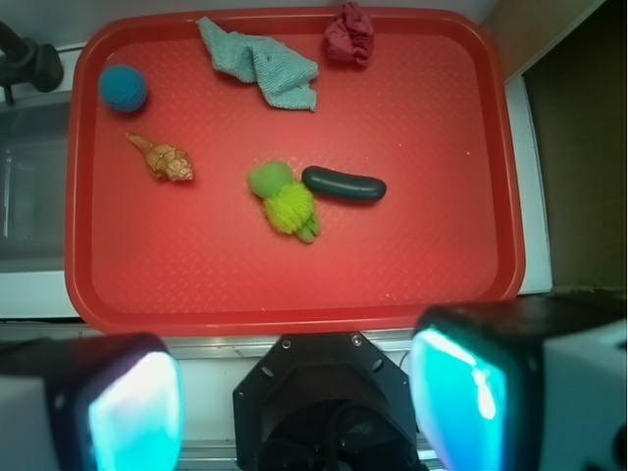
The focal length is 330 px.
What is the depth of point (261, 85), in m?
0.292
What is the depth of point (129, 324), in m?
0.278
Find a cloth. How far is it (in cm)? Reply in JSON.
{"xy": [258, 59], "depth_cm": 28.3}
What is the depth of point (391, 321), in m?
0.283
